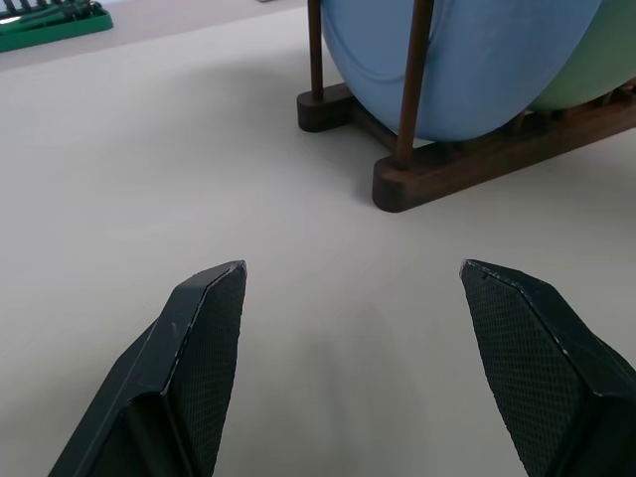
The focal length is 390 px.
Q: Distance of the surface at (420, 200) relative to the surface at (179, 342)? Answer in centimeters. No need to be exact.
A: 16
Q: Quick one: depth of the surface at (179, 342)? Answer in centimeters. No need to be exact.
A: 6
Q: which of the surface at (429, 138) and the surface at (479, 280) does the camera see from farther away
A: surface at (429, 138)
